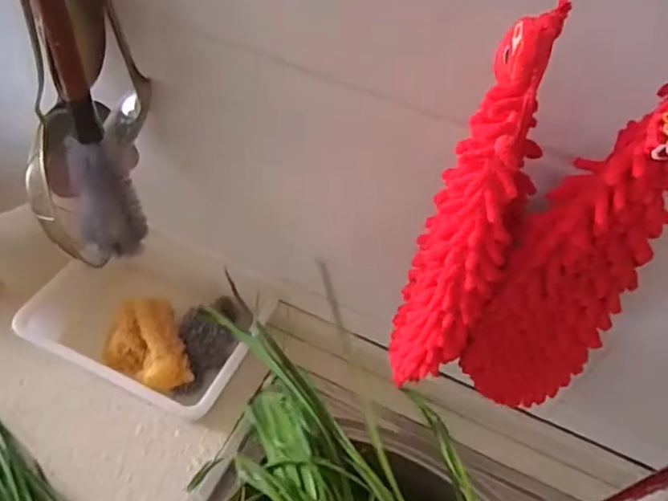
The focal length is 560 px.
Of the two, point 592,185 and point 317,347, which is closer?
point 592,185

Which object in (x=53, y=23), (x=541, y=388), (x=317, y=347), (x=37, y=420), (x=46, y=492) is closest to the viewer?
(x=53, y=23)

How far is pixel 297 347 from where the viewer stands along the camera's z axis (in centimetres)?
77.4

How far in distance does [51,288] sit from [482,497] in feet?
1.877

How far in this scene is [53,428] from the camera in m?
0.639

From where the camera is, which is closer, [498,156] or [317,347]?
[498,156]

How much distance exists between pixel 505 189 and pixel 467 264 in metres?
0.057

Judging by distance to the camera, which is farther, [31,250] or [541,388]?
[31,250]

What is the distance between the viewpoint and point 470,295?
382 millimetres

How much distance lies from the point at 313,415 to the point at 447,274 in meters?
0.227

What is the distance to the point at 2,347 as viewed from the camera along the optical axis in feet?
2.219

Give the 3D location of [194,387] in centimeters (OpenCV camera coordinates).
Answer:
(-16.8, 16.5, 67.0)

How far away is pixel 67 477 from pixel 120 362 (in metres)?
0.133

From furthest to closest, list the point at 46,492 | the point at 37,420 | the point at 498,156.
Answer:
the point at 37,420 > the point at 46,492 > the point at 498,156

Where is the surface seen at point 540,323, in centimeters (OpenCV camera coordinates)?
(15.4, 5.4, 41.5)

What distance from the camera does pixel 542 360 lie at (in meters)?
0.454

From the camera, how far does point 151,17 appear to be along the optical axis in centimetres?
53.5

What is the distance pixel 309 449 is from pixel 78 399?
0.319 m

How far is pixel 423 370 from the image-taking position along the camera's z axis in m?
0.444

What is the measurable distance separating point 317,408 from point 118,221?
0.259 m

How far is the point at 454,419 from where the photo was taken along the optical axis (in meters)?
0.678

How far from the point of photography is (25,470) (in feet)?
1.943

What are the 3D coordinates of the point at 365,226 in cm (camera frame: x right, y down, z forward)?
(4.1, -3.1, 72.5)
